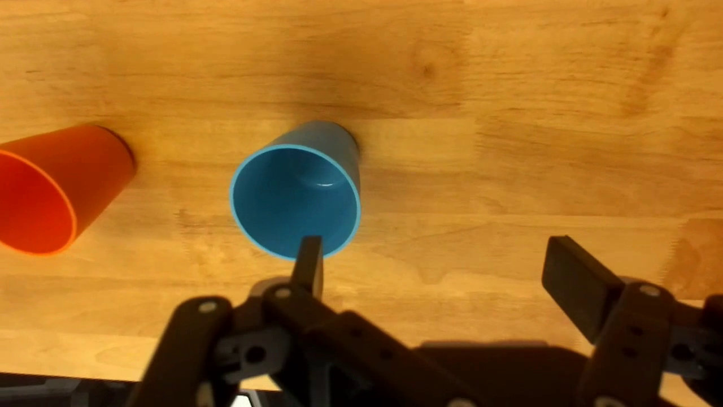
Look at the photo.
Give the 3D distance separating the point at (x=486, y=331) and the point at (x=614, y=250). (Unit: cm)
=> approximately 12.7 centimeters
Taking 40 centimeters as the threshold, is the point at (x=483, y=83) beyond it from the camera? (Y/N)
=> N
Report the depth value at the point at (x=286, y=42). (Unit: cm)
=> approximately 27.6 centimeters
